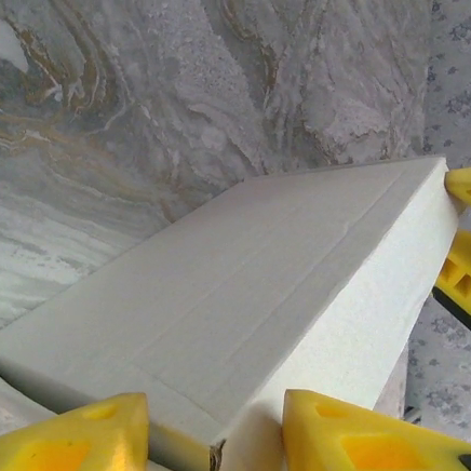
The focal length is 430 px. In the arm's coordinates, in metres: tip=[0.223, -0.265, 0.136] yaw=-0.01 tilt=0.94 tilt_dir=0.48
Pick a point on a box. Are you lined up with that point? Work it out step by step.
Box: pixel (234, 288)
Going straight down, the gripper lands at: (212, 414)
Error right in the picture: about 0.045 m
Error up in the picture: about 0.020 m
Picture right, in the arm's axes = (cos(yaw), sin(yaw)) = (cos(-0.01), sin(-0.01)) = (1.000, -0.010)
Picture up, in the arm's axes = (-sin(yaw), cos(yaw)) = (0.010, 1.000)
Move = error right * picture right + error up * picture up = 0.045 * (1.000, -0.010) + 0.020 * (0.010, 1.000) = (0.045, 0.020) m
Target = tip + move = (0.223, -0.265) + (0.045, 0.020) = (0.268, -0.245) m
Distance to move = sqrt(0.045^2 + 0.020^2) = 0.049 m
Lined up (within 0.02 m)? 0.049 >= 0.02, so no
